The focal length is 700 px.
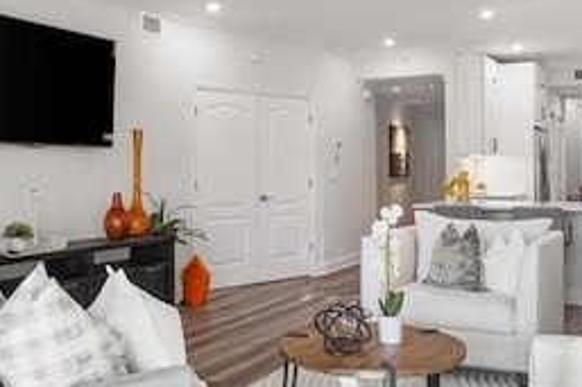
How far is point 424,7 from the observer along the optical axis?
20.3 feet

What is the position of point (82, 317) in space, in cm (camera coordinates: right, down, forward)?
(-62, 37, 215)

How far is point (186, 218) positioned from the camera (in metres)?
6.71

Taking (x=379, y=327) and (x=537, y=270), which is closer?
(x=379, y=327)

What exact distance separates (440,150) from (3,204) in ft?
27.8

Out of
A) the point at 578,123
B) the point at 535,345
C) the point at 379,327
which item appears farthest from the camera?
the point at 578,123

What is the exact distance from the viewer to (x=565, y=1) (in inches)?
234

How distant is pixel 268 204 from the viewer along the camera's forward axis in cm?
756

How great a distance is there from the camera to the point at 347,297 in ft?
21.7

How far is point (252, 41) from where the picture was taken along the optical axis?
24.2 ft

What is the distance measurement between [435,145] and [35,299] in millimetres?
10467

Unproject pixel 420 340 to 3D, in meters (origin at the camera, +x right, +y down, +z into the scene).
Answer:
(0.58, 0.65, 3.08)

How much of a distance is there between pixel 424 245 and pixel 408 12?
2.78 metres

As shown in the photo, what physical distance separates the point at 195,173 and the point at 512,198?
3292mm

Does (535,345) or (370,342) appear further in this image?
(370,342)

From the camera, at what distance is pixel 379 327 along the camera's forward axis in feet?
9.90

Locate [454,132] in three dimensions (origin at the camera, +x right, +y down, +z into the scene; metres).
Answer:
(1.92, -0.72, 8.13)

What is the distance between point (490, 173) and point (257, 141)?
7.98 feet

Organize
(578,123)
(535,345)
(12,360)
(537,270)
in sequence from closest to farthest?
(535,345) → (12,360) → (537,270) → (578,123)

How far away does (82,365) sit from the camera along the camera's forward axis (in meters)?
2.09

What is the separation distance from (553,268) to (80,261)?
3.16 meters

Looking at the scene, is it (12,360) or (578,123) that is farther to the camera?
(578,123)

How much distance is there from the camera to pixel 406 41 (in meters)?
7.84
